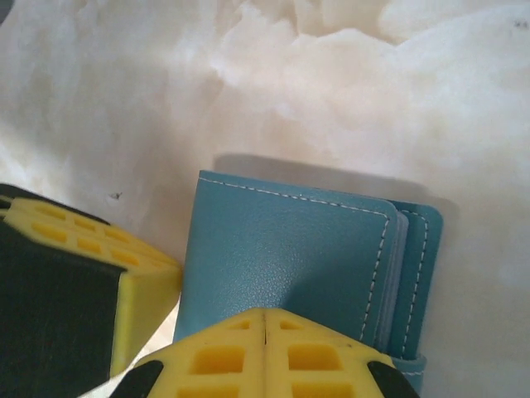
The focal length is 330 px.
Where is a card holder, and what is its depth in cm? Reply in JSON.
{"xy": [343, 260], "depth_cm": 9.1}
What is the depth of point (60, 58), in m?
0.18
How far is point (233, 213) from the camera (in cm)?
11.0
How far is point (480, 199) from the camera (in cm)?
8.8
